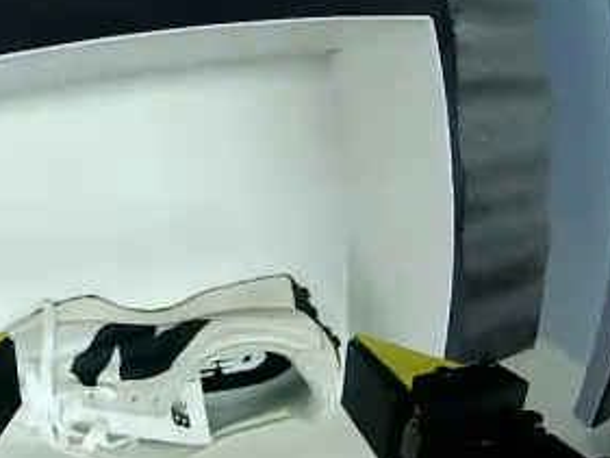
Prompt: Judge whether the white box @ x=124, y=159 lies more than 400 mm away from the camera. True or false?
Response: false

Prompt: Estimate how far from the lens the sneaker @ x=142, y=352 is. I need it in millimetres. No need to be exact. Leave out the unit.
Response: 282

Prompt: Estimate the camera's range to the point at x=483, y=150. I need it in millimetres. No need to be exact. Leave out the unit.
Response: 402

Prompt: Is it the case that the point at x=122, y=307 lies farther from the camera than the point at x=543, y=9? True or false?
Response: false

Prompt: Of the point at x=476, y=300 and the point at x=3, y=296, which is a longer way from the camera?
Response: point at x=476, y=300

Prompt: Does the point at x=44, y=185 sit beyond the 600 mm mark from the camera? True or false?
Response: false

